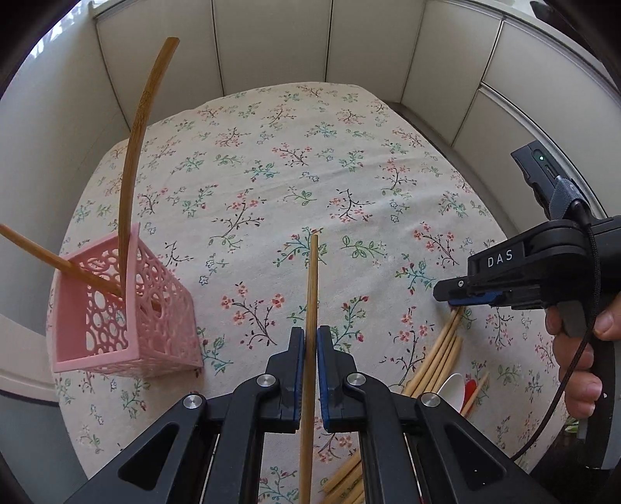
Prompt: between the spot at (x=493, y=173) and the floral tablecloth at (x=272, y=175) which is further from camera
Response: The spot at (x=493, y=173).

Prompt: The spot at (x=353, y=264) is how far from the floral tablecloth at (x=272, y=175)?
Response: 15.1 cm.

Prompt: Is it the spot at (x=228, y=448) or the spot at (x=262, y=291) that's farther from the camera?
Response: The spot at (x=262, y=291).

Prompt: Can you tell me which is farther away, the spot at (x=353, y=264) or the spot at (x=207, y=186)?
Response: The spot at (x=207, y=186).

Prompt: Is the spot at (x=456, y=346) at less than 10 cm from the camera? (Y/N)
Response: N.

